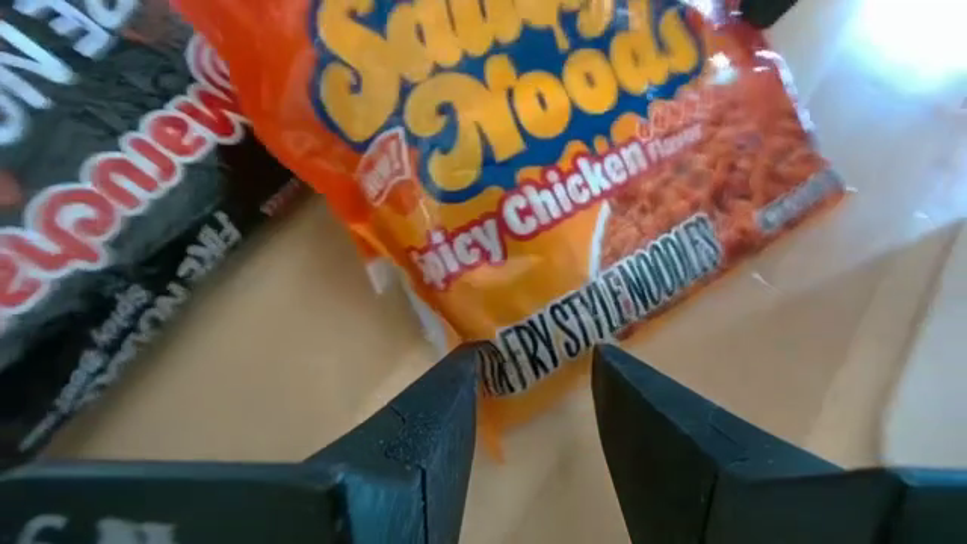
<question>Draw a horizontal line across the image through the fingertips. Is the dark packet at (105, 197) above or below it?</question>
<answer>Above.</answer>
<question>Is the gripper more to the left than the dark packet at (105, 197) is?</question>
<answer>No.</answer>
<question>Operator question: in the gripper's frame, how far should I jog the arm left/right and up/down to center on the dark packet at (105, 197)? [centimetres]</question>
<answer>9.3 to the left, then 3.6 up</answer>
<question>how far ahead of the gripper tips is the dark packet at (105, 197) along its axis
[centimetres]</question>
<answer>0.8</answer>
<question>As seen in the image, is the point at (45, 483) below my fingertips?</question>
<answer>Yes.</answer>
